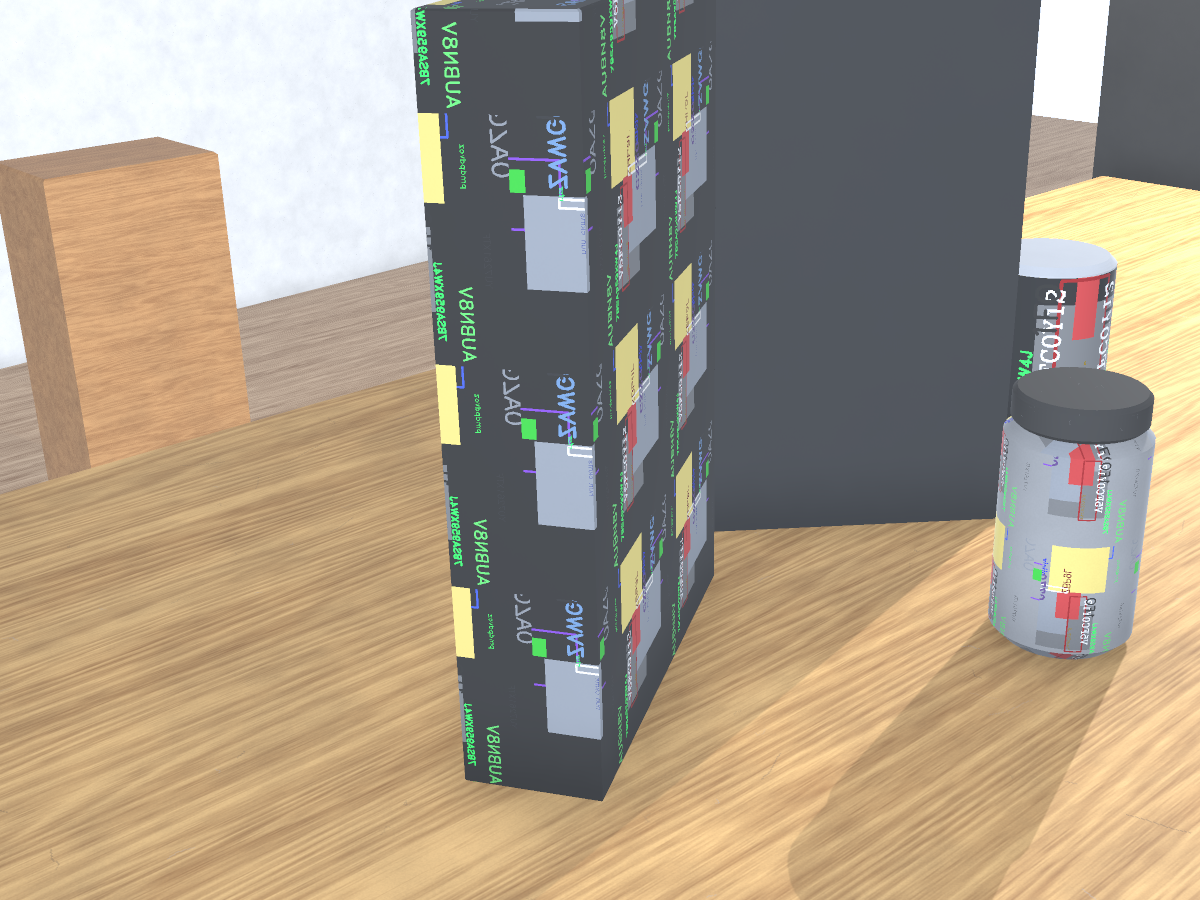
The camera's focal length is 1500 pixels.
depth gap the jar @ x=1071, y=511 vs the box @ x=570, y=363: 0.12 meters
depth gap the point at x=390, y=266 vs the point at x=1123, y=338: 2.86 meters
depth gap the point at x=106, y=131 vs the point at x=493, y=666: 2.73 meters
